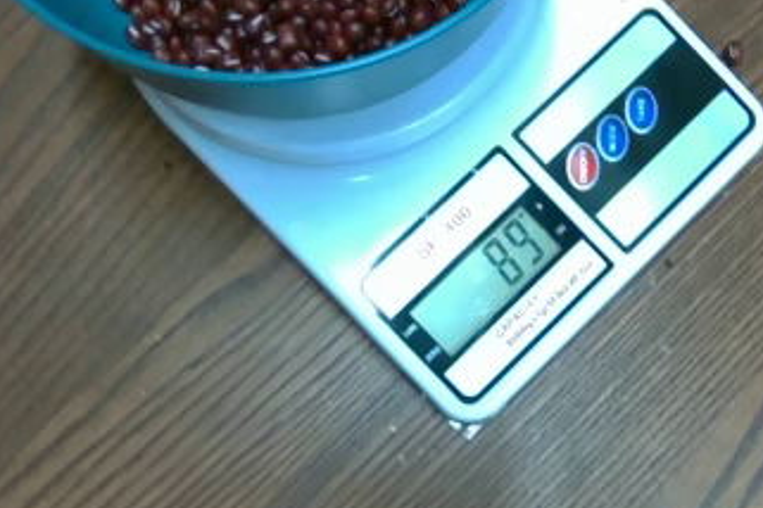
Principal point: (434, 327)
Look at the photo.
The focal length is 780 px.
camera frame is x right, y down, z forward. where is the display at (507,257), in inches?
(1.0, -0.9, 10.0)
